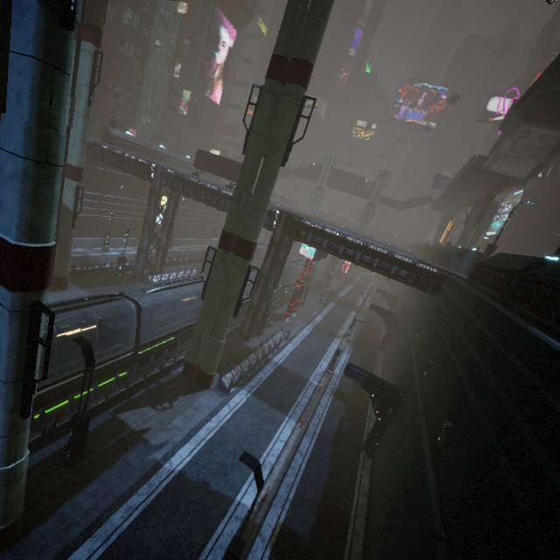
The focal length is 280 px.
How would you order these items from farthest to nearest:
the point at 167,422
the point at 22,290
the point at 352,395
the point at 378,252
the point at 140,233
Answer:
the point at 140,233
the point at 352,395
the point at 378,252
the point at 167,422
the point at 22,290

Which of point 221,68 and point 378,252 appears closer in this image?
point 378,252

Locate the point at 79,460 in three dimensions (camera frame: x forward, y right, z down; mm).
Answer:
(11680, -8377, 7537)

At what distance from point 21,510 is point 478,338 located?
16.4 m

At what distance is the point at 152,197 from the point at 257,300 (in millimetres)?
14863

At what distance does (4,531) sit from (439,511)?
13.2m

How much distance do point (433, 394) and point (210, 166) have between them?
2936 centimetres

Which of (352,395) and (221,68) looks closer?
(352,395)

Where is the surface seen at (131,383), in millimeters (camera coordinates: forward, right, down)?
(15789, -8363, 5847)

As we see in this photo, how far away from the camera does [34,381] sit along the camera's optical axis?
696 centimetres

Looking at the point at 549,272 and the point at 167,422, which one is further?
the point at 167,422

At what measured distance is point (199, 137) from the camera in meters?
61.5

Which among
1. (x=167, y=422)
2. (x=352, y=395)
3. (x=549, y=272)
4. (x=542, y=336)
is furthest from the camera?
(x=352, y=395)

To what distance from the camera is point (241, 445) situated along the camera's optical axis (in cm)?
1523

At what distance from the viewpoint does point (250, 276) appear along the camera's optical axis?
31.7 metres

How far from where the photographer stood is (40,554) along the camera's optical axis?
9023mm

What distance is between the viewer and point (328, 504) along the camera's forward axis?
1379 cm

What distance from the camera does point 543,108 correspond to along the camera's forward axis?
72.8ft

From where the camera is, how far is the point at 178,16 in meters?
48.3

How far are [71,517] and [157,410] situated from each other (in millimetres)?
5626

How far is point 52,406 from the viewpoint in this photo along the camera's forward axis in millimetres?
14250

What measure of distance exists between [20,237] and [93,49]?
20.4m

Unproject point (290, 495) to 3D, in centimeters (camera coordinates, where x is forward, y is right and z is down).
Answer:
(1357, 53, 1045)
